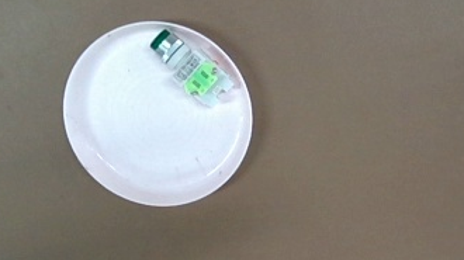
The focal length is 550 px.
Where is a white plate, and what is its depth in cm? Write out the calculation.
Pixel: (158, 148)
Endpoints: (63, 113), (250, 113)
Apparent span = 250 - 63 = 187 px
Actual span ~ 18.5 cm
Depth = focal length * actual span / apparent span = 550 * 18.5 / 187 = 54.4 cm
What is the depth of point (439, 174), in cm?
57.0
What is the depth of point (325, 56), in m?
0.541
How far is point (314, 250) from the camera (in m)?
0.589
